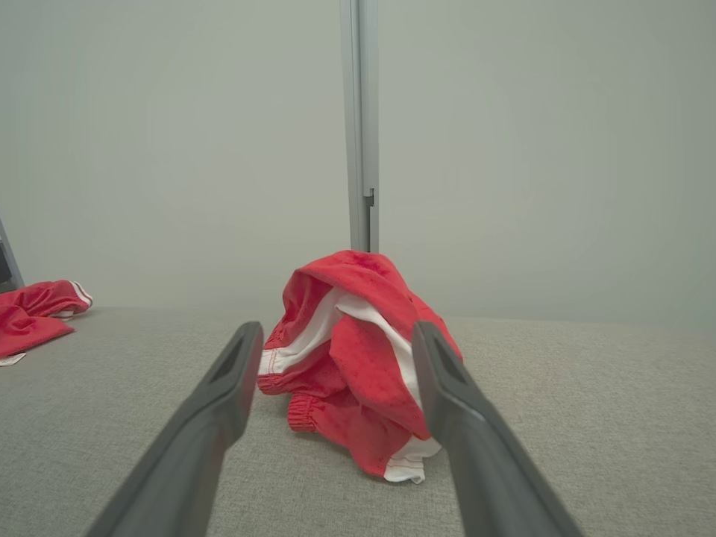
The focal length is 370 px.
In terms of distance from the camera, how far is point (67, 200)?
0.89 meters

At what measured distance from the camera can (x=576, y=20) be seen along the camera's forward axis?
61.8 centimetres

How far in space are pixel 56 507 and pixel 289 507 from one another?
0.522 feet

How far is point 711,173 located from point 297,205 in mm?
728

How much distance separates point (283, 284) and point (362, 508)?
2.213 ft

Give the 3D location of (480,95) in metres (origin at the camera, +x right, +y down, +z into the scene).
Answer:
(0.211, -0.297, 0.675)

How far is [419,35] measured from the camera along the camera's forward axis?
66.7cm

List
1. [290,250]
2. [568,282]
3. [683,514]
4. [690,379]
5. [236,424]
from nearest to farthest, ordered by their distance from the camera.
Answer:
[236,424] < [683,514] < [690,379] < [568,282] < [290,250]

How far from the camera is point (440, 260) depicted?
77.2cm

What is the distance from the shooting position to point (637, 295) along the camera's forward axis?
0.71 metres

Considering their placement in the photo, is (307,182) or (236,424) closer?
(236,424)

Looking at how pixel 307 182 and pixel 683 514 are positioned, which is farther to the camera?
pixel 307 182

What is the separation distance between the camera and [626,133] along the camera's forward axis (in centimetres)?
64.5

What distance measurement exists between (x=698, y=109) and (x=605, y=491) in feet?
2.19

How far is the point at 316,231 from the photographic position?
0.81m

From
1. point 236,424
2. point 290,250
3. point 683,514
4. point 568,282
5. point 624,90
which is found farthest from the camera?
point 290,250

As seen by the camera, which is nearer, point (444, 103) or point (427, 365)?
point (427, 365)

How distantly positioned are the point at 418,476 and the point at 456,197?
587 millimetres

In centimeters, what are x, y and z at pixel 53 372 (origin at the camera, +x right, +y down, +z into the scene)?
(-33.1, 11.2, 36.5)

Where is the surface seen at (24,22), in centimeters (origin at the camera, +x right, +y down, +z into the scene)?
(-73.5, -54.9, 76.9)

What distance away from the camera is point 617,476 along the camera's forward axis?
239 millimetres

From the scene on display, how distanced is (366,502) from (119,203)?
925 millimetres

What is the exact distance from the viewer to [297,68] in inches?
28.54
